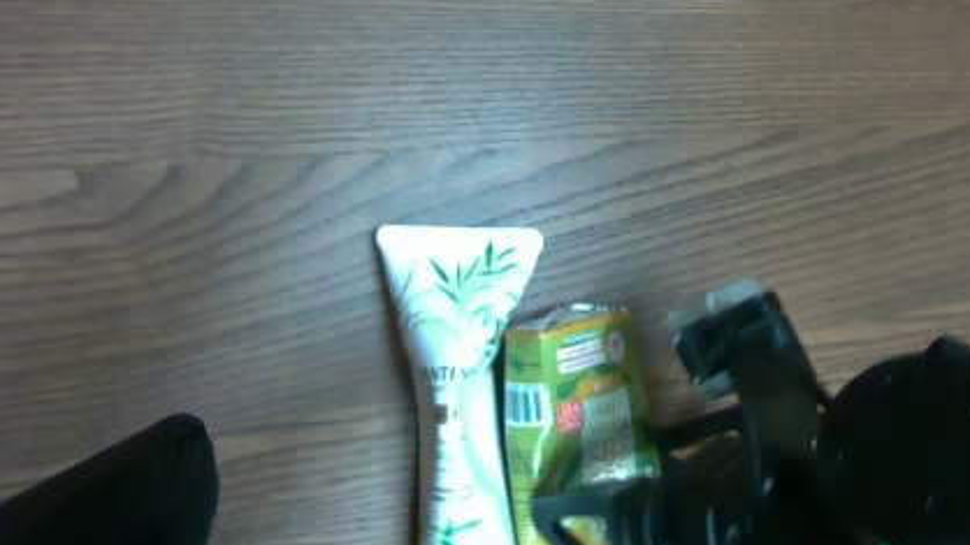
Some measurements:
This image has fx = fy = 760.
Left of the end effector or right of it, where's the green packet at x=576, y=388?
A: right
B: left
B
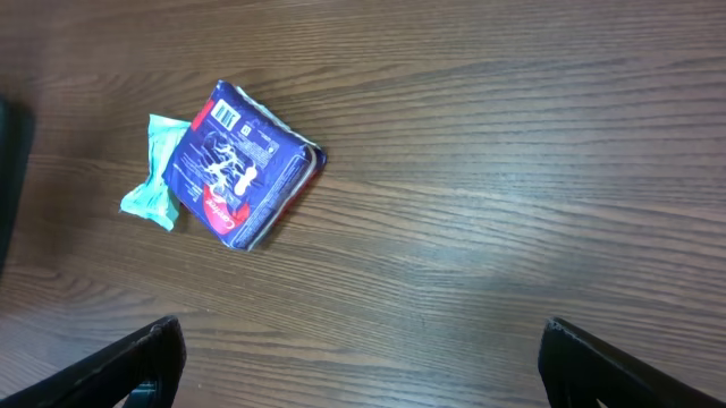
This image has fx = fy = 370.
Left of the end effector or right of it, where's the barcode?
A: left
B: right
A
